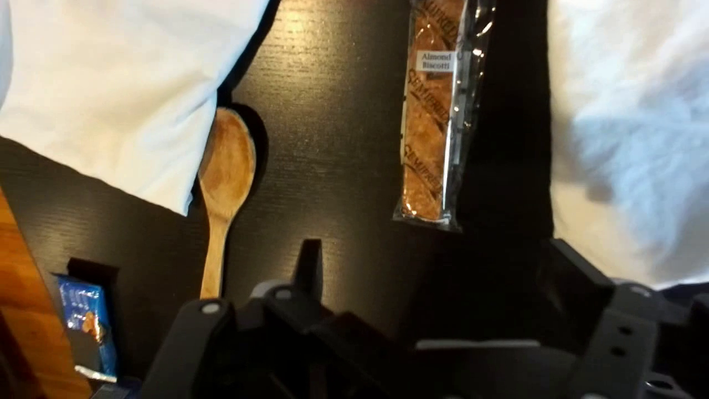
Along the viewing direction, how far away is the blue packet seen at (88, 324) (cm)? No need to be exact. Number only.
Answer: 40
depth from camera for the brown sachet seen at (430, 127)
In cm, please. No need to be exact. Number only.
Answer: 23
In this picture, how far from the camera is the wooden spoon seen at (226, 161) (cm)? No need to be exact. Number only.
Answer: 29
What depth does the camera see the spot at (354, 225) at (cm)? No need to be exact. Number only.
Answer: 29
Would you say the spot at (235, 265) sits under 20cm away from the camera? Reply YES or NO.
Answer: NO
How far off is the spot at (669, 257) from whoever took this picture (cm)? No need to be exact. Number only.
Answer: 22
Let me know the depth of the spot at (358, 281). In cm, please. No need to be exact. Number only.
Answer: 32
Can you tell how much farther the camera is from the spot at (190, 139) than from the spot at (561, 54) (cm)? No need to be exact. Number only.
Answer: 7
